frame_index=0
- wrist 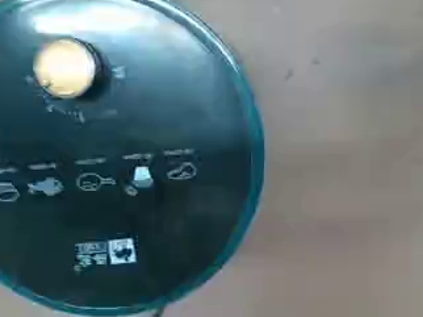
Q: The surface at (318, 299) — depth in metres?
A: 0.593 m
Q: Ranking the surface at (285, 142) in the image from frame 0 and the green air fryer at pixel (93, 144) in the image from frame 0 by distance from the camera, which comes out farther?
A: the surface at (285, 142) in the image from frame 0
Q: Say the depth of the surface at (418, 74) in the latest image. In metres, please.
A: 0.547 m
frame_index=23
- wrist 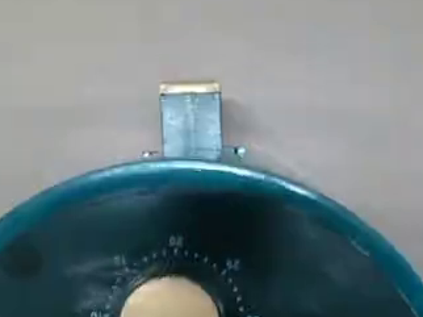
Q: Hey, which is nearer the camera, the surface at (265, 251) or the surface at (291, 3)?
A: the surface at (265, 251)
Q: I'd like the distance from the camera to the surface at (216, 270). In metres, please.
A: 0.168 m
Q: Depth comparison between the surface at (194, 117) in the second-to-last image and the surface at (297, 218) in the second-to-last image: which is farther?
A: the surface at (297, 218) in the second-to-last image
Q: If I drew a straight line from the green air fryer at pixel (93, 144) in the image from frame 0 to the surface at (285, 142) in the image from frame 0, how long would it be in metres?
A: 0.298 m
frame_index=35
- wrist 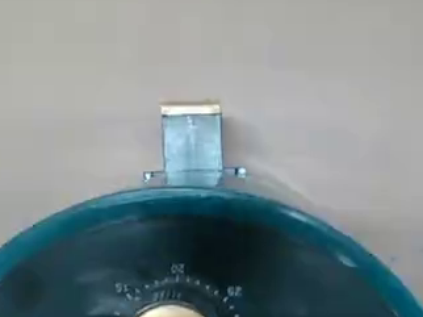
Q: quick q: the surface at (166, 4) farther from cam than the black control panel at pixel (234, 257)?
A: yes
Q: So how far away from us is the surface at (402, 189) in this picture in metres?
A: 0.421 m
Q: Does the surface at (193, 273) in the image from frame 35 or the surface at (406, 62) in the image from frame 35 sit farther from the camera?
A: the surface at (406, 62) in the image from frame 35
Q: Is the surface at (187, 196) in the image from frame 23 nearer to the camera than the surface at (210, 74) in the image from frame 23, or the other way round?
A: the surface at (187, 196) in the image from frame 23
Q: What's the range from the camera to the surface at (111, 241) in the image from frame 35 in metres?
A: 0.174 m
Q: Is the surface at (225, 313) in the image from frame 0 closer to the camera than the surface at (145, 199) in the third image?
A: no
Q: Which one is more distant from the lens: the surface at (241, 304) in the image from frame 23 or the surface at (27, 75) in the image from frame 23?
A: the surface at (27, 75) in the image from frame 23
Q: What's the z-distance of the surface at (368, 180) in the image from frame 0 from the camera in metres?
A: 0.568 m
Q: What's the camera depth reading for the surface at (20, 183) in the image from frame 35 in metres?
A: 0.438 m
